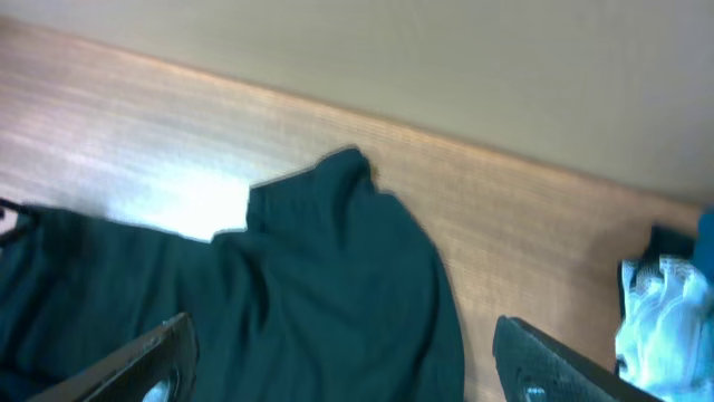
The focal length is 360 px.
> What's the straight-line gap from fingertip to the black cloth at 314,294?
0.261 m
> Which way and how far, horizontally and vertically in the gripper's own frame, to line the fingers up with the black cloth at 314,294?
left by 0.039 m, down by 0.155 m
